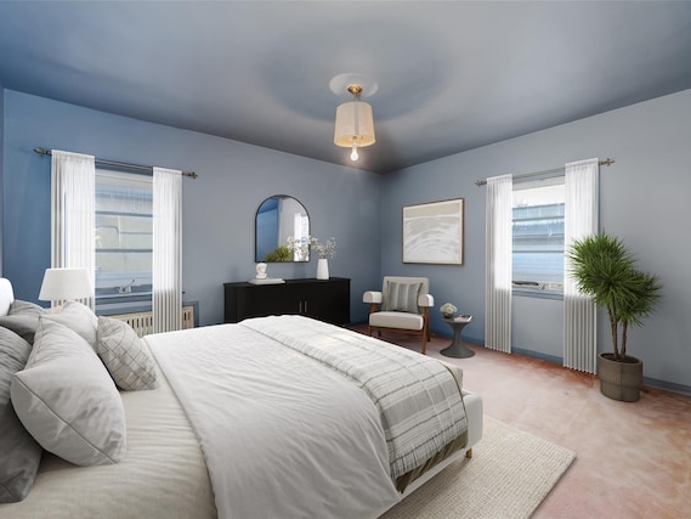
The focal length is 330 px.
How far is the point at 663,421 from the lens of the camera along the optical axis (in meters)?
2.55

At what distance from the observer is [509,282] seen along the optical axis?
4.18 m

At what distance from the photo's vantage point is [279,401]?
1.39 metres

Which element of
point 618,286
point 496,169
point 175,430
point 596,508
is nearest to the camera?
point 175,430

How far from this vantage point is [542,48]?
91.1 inches

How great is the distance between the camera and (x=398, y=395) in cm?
159

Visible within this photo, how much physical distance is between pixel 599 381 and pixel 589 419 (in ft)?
3.04

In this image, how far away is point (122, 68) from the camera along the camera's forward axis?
101 inches

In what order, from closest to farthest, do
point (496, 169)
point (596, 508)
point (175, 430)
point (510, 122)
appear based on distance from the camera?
point (175, 430) → point (596, 508) → point (510, 122) → point (496, 169)

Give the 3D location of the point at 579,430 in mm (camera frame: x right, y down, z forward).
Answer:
(1706, 1245, 2402)

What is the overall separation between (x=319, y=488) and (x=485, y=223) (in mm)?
4058

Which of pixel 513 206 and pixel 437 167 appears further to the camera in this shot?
pixel 437 167

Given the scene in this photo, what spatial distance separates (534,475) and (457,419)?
634mm

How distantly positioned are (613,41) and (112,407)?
3.50 meters

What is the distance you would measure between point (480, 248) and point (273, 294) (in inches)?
113

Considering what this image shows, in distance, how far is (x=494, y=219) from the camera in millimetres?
4300

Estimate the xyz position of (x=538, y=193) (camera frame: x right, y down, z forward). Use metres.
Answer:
(2.37, -0.81, 4.05)

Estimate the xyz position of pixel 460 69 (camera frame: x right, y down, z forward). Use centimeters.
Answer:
(91, -150, 260)

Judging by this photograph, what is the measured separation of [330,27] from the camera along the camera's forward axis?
2.10m

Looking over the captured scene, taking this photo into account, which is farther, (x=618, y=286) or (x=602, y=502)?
(x=618, y=286)

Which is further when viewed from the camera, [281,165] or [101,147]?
[281,165]

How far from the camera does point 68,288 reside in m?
2.49

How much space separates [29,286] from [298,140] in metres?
3.18
